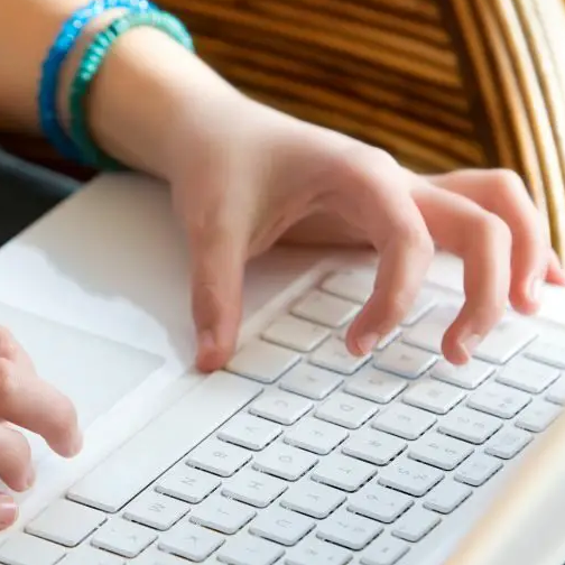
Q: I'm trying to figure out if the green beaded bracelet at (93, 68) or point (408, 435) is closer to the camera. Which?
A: Point (408, 435), I think.
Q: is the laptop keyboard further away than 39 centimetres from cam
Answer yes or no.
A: Yes
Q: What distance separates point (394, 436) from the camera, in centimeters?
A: Around 70.1 centimetres.
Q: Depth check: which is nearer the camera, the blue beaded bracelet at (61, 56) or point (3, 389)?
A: Point (3, 389) is closer.
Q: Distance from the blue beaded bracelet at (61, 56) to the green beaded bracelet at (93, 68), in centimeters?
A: Around 1.4 centimetres.
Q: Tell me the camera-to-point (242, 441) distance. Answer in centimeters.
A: Point (242, 441) sits about 69.9 centimetres away.
